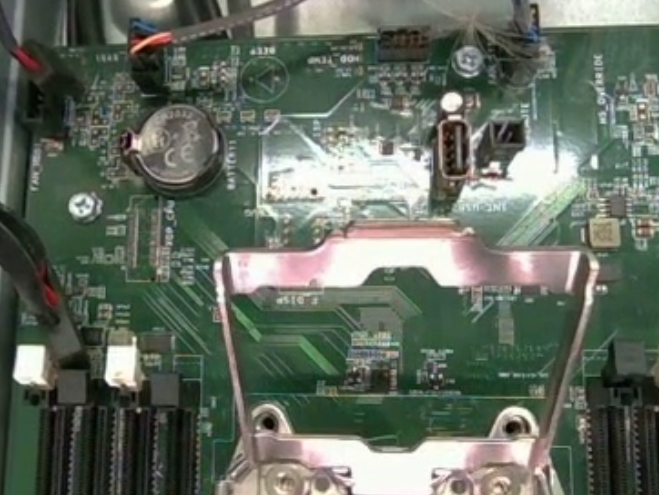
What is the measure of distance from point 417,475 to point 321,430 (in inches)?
0.94

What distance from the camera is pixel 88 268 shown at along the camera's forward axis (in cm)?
17.3

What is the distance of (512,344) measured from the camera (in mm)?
166

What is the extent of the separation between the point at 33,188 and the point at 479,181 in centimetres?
11.0

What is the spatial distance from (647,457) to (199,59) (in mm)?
141

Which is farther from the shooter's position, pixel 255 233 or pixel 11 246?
pixel 255 233

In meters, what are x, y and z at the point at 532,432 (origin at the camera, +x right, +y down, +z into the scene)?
(0.045, 0.041, 0.160)

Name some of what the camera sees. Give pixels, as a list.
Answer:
- thin silver cpu cover [406, 262]

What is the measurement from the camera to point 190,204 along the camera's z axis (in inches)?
6.93

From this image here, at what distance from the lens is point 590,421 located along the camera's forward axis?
160 millimetres

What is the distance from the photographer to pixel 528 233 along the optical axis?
0.562 ft

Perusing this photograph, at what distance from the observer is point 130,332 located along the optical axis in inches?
6.63

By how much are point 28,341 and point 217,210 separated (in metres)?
0.06

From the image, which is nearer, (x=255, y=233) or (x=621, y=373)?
(x=621, y=373)

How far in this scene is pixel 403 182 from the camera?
0.574 ft

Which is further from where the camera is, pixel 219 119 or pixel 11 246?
pixel 219 119

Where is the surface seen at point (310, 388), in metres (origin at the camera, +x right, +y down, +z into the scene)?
(-0.005, 0.033, 0.165)

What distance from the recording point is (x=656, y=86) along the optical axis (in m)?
0.18
